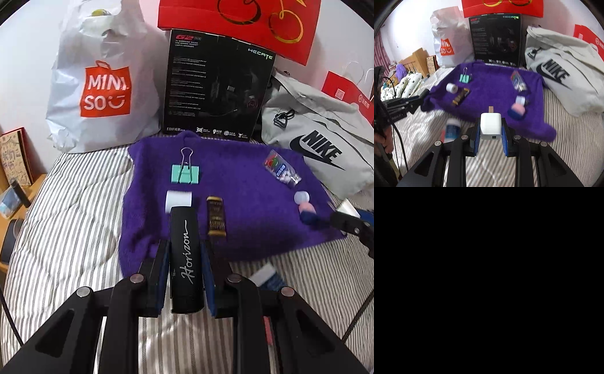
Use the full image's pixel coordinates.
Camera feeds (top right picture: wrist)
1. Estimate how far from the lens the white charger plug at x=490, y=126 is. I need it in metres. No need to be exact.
The camera is 0.10 metres from the white charger plug at x=490, y=126.
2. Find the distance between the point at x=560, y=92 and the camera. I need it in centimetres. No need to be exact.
It's 20 centimetres away.
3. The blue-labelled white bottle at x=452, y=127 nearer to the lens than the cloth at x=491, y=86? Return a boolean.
true
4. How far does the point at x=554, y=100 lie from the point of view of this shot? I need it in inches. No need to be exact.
About 9 inches from the camera.
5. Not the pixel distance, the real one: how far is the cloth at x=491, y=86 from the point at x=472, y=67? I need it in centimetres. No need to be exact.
Straight line: 12 centimetres.
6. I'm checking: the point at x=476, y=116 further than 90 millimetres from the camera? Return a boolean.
true
